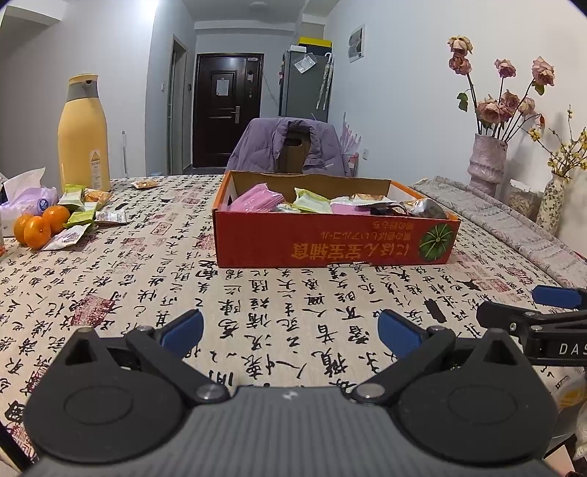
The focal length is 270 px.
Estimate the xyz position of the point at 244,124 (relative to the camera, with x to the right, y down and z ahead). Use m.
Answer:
(-0.815, -2.116, 4.453)

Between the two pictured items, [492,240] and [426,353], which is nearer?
[426,353]

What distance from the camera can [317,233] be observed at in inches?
12.13

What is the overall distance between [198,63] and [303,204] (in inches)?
193.76

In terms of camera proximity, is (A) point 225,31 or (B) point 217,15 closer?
(B) point 217,15

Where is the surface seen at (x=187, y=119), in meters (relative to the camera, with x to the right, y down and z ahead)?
(-1.722, -2.082, 3.997)

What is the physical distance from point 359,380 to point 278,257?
0.173 m

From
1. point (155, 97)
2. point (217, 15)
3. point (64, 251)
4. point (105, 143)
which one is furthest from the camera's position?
point (217, 15)

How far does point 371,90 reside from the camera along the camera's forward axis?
1.819 meters

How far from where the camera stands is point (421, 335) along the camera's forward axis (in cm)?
9.5

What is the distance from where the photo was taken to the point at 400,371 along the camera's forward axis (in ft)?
0.221

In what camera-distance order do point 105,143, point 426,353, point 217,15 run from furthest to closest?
point 217,15 > point 105,143 > point 426,353

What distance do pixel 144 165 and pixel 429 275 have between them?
2.855 m

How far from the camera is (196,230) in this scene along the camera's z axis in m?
0.404

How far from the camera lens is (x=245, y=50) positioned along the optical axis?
3.824m

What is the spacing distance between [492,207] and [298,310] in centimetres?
74.2

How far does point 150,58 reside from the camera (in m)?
2.043

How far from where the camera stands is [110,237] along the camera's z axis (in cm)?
35.4

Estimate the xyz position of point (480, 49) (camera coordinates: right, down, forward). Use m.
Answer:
(0.787, -0.810, 0.709)

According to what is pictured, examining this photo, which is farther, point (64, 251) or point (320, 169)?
point (320, 169)

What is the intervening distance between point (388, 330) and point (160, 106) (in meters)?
3.436

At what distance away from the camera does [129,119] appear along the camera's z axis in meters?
2.215

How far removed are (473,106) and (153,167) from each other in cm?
299.0
